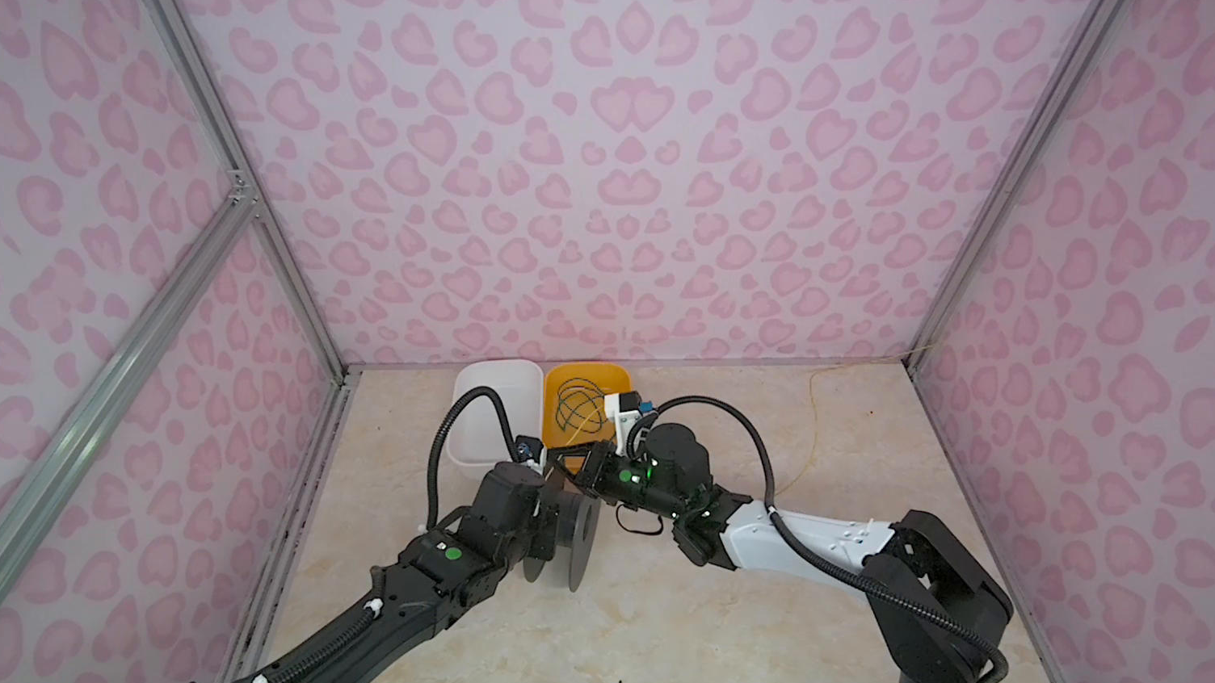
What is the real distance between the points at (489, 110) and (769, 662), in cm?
89.8
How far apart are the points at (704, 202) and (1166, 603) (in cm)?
82.3
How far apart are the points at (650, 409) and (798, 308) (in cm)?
53.7
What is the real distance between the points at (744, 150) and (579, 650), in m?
0.795
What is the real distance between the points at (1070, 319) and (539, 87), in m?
0.844
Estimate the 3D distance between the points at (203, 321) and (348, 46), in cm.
43.8
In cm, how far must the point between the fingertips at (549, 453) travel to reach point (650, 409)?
15.0
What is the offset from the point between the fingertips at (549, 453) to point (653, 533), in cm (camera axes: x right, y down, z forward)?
13.7, 10.0, -4.4
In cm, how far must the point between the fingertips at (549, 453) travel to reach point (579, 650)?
29.5
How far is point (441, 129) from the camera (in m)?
0.911
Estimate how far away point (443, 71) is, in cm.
85.0
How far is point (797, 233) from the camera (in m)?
1.046
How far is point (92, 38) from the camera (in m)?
0.680
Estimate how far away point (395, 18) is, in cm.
80.5
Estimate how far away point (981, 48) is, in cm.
83.3
